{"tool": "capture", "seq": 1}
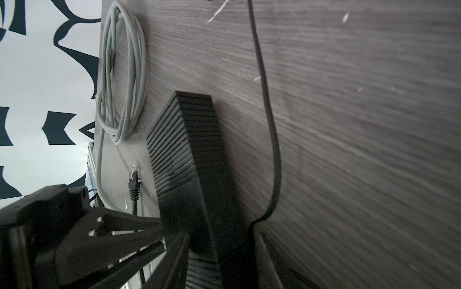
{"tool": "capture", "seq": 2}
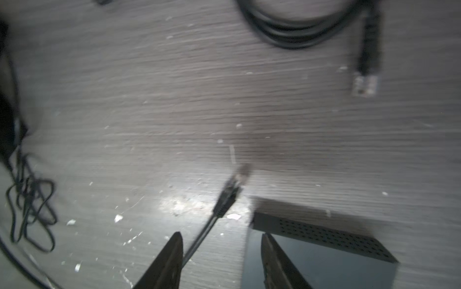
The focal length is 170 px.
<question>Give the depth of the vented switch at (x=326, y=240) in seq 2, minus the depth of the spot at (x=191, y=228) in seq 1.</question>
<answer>3 cm</answer>
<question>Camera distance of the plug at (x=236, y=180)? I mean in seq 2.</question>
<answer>approximately 15 cm</answer>
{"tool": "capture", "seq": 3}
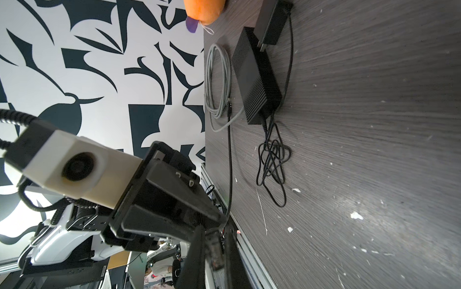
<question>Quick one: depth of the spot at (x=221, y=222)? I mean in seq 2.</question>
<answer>approximately 16 cm</answer>
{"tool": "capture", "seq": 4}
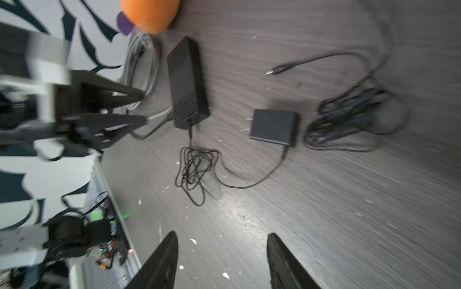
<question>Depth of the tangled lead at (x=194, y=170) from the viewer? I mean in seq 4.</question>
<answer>approximately 29 cm</answer>
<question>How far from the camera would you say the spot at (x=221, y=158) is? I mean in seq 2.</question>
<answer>approximately 15 cm</answer>
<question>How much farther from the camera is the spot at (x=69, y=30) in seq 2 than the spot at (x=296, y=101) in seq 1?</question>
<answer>8 cm</answer>
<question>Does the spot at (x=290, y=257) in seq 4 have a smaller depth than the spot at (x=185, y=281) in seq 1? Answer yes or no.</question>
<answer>yes</answer>
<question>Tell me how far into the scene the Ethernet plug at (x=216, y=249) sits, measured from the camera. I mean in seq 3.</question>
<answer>approximately 9 cm</answer>
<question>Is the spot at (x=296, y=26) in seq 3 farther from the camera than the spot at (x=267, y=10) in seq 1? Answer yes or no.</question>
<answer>yes</answer>
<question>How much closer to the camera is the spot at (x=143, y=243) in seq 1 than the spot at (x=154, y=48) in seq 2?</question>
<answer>2 cm</answer>
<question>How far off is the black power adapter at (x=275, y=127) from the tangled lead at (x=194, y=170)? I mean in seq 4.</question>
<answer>approximately 17 cm</answer>
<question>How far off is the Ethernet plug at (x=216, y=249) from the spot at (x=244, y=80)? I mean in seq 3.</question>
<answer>approximately 26 cm</answer>
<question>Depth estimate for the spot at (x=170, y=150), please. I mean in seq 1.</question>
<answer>approximately 11 cm</answer>
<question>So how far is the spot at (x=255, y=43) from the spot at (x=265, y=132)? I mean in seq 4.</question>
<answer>approximately 13 cm</answer>
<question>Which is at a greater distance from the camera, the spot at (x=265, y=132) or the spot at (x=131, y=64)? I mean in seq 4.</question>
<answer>the spot at (x=131, y=64)</answer>
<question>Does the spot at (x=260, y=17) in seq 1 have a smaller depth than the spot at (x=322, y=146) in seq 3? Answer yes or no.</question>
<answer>yes</answer>
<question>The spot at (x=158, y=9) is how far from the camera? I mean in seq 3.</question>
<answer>approximately 60 cm</answer>
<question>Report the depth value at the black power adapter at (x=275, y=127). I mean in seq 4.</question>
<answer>approximately 19 cm</answer>
